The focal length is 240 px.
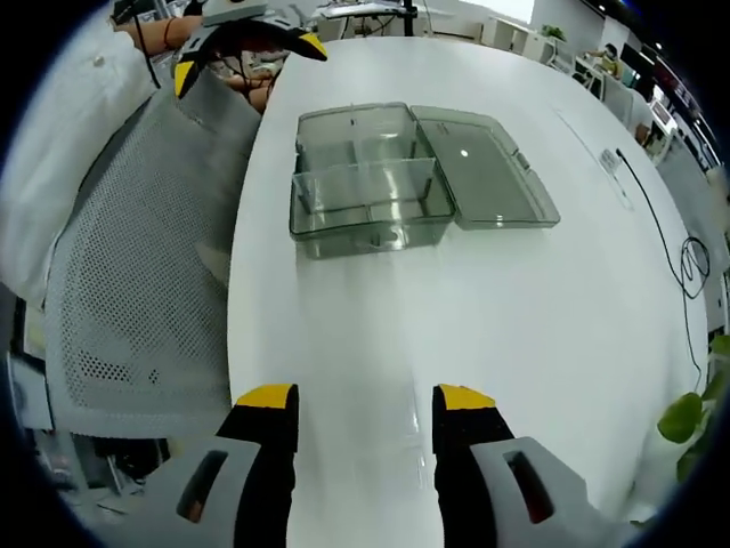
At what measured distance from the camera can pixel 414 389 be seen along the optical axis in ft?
0.524

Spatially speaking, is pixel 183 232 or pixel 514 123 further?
pixel 514 123

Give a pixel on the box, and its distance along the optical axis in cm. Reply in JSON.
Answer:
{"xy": [365, 188], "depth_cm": 19.8}

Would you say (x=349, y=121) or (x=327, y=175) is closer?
(x=327, y=175)

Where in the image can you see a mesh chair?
(148,274)

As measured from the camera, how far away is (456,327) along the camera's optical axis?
17.4 centimetres

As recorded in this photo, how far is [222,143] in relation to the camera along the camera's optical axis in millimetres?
252

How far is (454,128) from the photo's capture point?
0.220 m

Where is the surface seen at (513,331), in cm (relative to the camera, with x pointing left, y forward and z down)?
(-12.1, 16.8, 4.3)

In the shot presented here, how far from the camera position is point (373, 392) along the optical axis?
16.1 cm

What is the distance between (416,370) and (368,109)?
0.843 ft

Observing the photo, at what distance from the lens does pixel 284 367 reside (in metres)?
0.170

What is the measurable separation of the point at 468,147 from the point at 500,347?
0.645 feet

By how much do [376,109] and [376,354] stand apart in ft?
0.796

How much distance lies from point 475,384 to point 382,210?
16.6 cm

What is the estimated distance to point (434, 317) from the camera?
178 millimetres

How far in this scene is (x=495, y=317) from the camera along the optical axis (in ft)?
0.569

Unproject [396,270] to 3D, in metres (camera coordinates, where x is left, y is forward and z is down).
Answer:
(-0.024, 0.193, -0.007)
